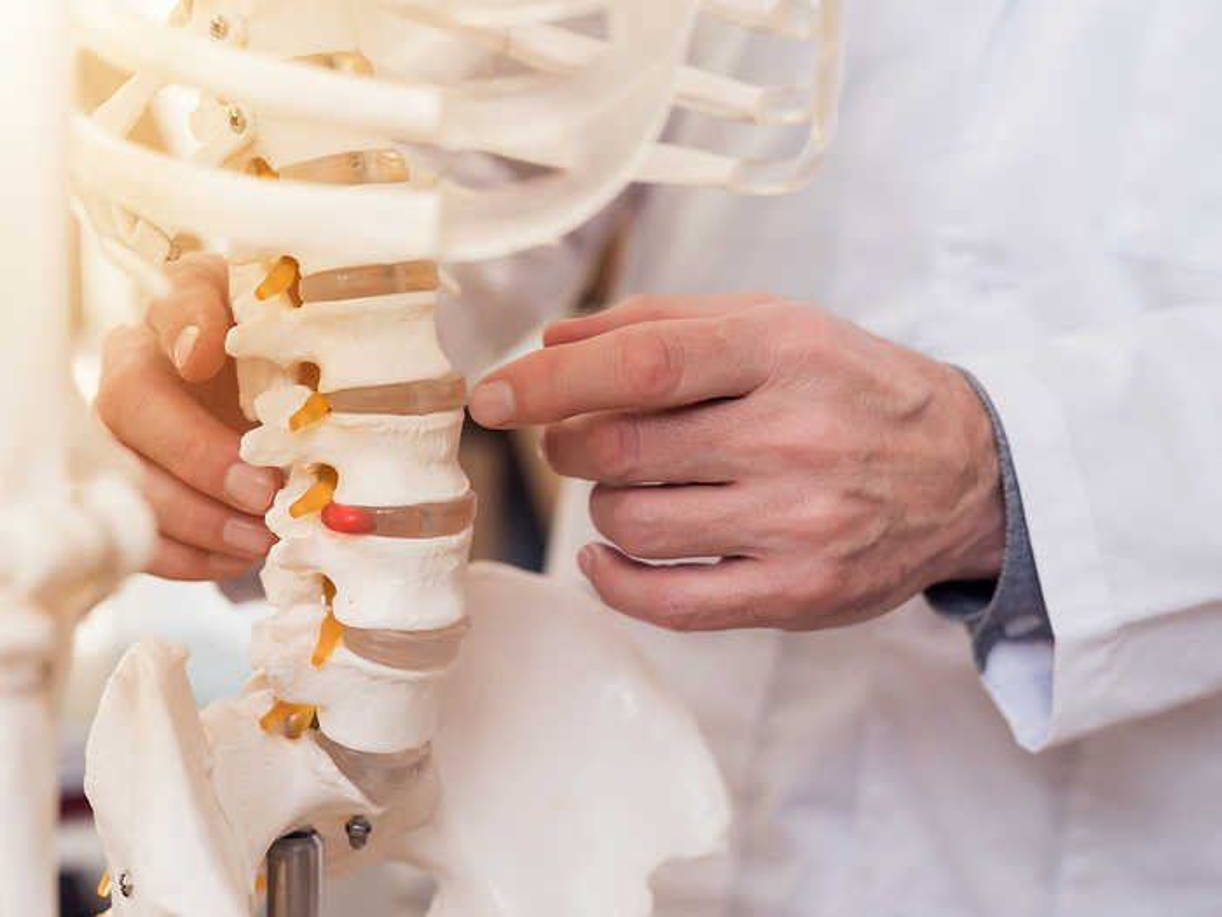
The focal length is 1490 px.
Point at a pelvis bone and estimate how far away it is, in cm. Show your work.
Location: (468, 816)
Opposite edges: (91, 795), (709, 758)
Apparent size = √((709 − 91)² + (795 − 758)²) = 619 px
True size ≈ 20.5 cm
Depth = focal length × true size ÷ apparent size = 1490 × 20.5 ÷ 619 = 49.3 cm
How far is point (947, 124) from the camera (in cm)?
66.0
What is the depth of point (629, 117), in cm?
35.0
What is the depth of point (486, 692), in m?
0.51
